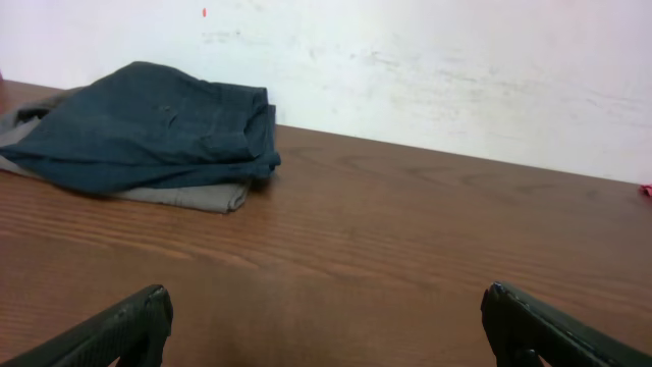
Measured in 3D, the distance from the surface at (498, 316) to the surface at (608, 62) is 65.7 centimetres.
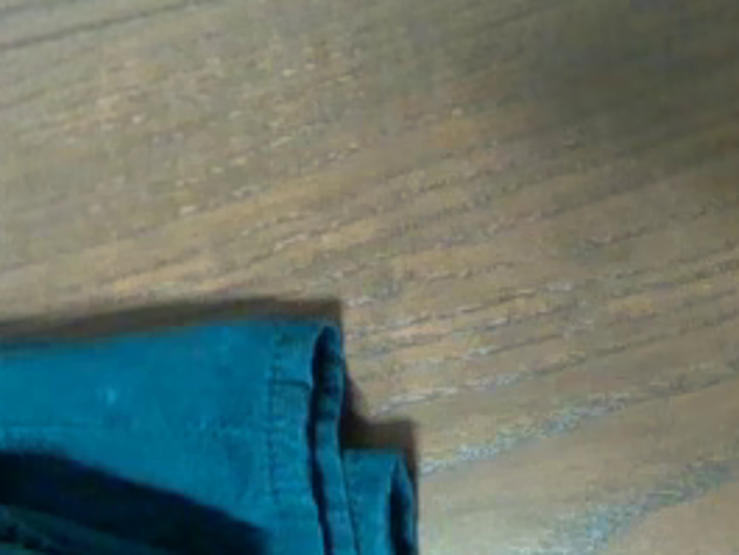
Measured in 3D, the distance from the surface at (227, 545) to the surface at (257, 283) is 7.0 centimetres.
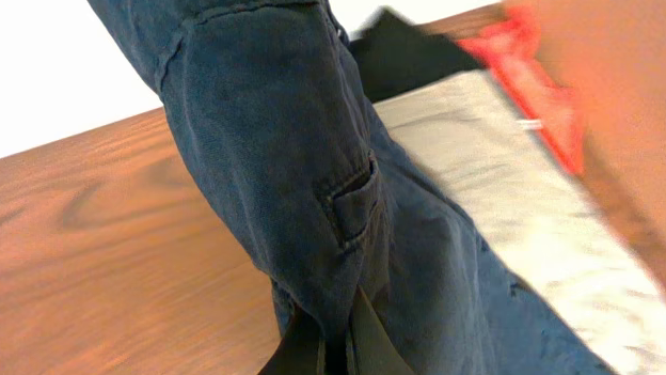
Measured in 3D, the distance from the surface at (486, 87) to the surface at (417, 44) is 9.0 centimetres.
